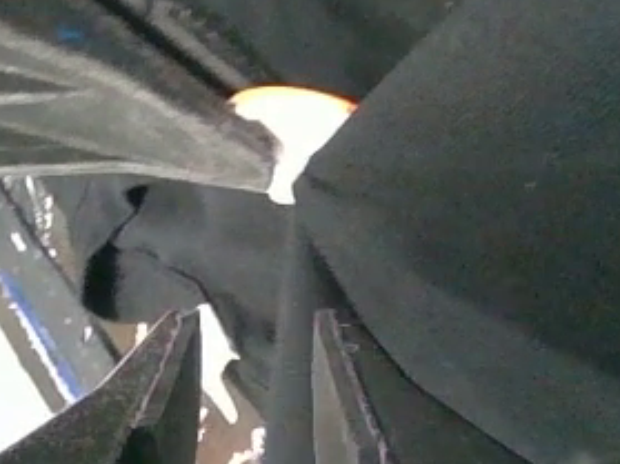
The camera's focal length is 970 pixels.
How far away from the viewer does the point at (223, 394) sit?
About 0.324 meters
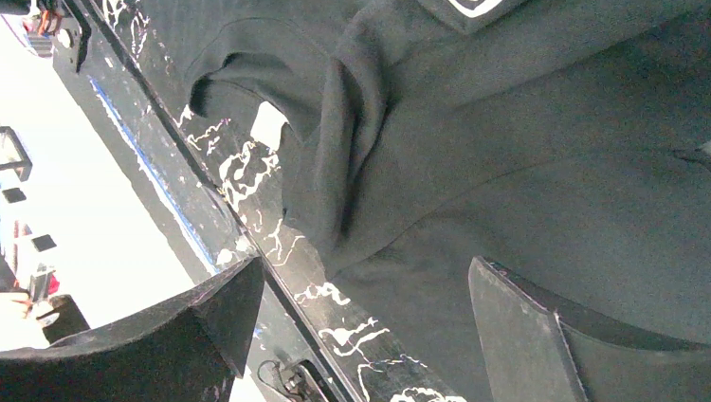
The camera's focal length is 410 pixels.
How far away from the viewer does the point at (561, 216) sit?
About 0.202 meters
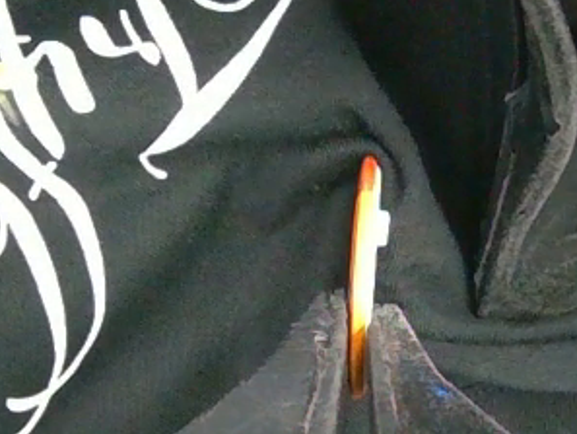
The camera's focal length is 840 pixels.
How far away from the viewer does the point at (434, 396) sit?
About 0.097 meters
